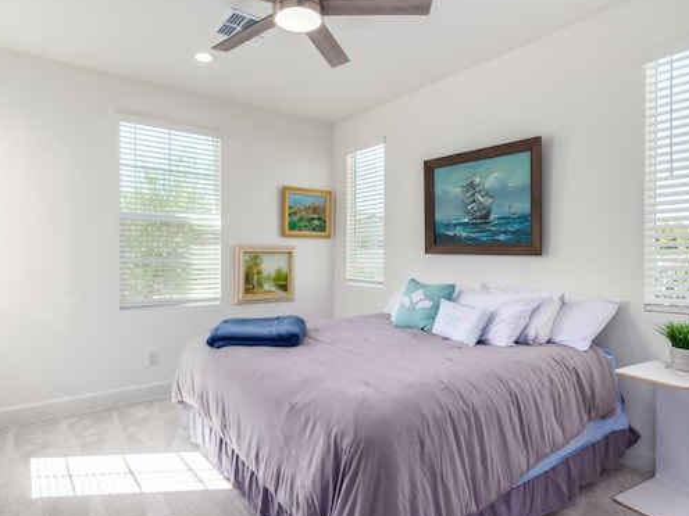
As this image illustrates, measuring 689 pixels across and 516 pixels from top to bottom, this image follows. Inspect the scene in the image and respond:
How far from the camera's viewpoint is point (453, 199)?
138 inches

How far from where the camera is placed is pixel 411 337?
2.71 meters

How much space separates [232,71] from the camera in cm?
335

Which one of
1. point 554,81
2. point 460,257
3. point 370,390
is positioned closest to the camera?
point 370,390

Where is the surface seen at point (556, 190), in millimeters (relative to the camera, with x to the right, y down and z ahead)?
(1397, -448, 2948)

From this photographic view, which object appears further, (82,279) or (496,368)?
(82,279)

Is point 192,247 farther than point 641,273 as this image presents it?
Yes

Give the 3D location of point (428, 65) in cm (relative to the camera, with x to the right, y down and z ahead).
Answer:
(64, -148, 335)

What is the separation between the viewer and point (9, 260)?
116 inches

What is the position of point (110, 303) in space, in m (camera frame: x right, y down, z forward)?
(-1.89, 0.36, 3.38)

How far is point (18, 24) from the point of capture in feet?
8.54

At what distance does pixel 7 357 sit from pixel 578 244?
13.1 ft

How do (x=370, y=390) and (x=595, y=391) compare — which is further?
(x=595, y=391)

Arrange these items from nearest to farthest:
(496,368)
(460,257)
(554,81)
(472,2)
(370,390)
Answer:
(370,390)
(496,368)
(472,2)
(554,81)
(460,257)

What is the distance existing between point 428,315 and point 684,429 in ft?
4.68

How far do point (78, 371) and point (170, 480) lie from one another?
1.52 m

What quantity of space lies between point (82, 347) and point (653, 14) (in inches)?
172

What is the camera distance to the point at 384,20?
8.71 feet

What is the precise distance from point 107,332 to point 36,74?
201 cm

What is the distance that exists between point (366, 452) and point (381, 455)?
5 centimetres

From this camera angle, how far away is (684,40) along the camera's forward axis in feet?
7.89

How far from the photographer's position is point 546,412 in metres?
2.01

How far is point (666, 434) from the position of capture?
2.39 meters
